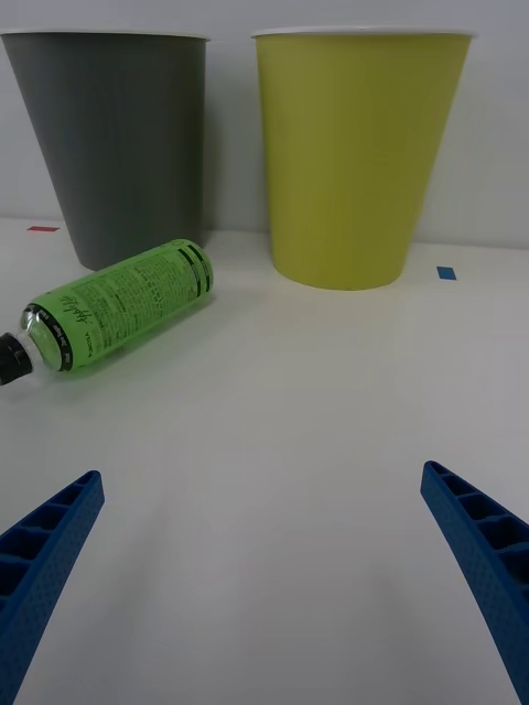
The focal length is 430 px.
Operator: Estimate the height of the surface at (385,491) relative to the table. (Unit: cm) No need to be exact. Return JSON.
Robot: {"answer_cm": 0}
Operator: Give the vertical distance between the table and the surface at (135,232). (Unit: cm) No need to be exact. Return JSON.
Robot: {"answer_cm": 5}
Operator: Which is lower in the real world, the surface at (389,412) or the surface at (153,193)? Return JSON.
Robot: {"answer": "surface at (389,412)"}
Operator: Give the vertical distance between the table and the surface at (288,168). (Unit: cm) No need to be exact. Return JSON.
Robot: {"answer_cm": 12}
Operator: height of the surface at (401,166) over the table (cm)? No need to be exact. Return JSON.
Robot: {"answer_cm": 13}
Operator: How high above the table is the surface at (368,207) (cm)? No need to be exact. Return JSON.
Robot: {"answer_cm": 9}
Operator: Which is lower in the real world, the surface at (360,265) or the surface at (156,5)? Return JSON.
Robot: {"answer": "surface at (360,265)"}
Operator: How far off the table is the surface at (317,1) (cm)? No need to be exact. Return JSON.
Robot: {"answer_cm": 26}
